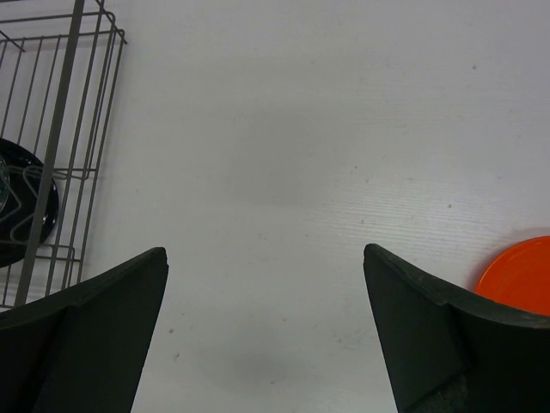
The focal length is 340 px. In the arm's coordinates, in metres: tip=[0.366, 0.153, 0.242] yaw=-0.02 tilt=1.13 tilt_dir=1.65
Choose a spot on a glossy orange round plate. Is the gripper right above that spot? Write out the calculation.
Glossy orange round plate: at (516, 279)
Going straight down, the gripper lands at: (316, 277)
Offset right in the picture ≈ 0.185 m
Offset up in the picture ≈ -0.007 m
Picture right, in the arm's axes = (cos(yaw), sin(yaw)) = (cos(-0.02), sin(-0.02)) = (1.000, -0.020)
Picture up, in the arm's axes = (-sin(yaw), cos(yaw)) = (0.020, 1.000)
Move = offset right × picture right + offset up × picture up = 0.185 × (1.000, -0.020) + (-0.007) × (0.020, 1.000) = (0.185, -0.011) m
New position = tip + move = (0.366, 0.153) + (0.185, -0.011) = (0.551, 0.142) m
Length of the move = √(0.185² + (-0.011)²) = 0.185 m
Lined up (within 0.02 m)? 0.185 ≥ 0.02, so no
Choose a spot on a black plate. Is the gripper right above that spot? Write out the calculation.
Black plate: at (15, 155)
Going straight down, the gripper lands at: (316, 277)
Offset right in the picture ≈ -0.337 m
Offset up in the picture ≈ 0.141 m
Picture right, in the arm's axes = (cos(yaw), sin(yaw)) = (cos(-0.02), sin(-0.02)) = (1.000, -0.020)
Picture up, in the arm's axes = (-sin(yaw), cos(yaw)) = (0.020, 1.000)
Move = offset right × picture right + offset up × picture up = -0.337 × (1.000, -0.020) + 0.141 × (0.020, 1.000) = (-0.334, 0.148) m
New position = tip + move = (0.366, 0.153) + (-0.334, 0.148) = (0.032, 0.301) m
Length of the move = √((-0.334)² + 0.148²) = 0.365 m
Lined up (within 0.02 m)? 0.365 ≥ 0.02, so no
